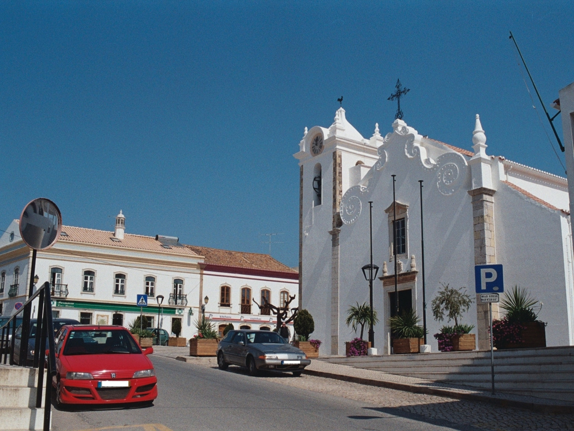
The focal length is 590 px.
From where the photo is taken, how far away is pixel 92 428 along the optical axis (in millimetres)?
8148

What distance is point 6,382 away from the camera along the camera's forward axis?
6.90 m

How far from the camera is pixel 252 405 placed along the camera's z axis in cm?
1062

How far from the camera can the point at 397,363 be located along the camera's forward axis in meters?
17.9

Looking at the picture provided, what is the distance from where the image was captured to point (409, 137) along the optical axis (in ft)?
84.9

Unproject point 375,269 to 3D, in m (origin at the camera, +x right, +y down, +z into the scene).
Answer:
(3.91, 2.38, 26.23)

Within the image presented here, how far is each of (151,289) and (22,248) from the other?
9.85 meters

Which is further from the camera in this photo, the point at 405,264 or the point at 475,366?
the point at 405,264

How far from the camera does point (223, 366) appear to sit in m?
19.0

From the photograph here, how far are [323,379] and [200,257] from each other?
3215cm

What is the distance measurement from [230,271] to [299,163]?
18.7 meters

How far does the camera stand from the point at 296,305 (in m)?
54.2

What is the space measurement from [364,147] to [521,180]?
9.81 meters

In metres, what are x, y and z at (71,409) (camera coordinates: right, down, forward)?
(-3.56, 3.20, 9.82)

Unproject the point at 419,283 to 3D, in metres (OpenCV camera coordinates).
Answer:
(5.31, 2.71, 23.84)

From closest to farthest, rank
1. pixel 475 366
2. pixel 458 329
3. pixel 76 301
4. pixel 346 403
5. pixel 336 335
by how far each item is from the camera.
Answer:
pixel 346 403
pixel 475 366
pixel 458 329
pixel 336 335
pixel 76 301

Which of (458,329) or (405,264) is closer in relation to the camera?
(458,329)

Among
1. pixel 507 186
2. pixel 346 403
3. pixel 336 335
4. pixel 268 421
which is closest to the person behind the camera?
pixel 268 421

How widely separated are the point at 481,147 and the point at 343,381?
429 inches

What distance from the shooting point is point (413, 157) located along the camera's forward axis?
83.4ft

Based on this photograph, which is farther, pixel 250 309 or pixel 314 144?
pixel 250 309

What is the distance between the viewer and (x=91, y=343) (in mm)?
10820

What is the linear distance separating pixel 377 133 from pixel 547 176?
11065 mm
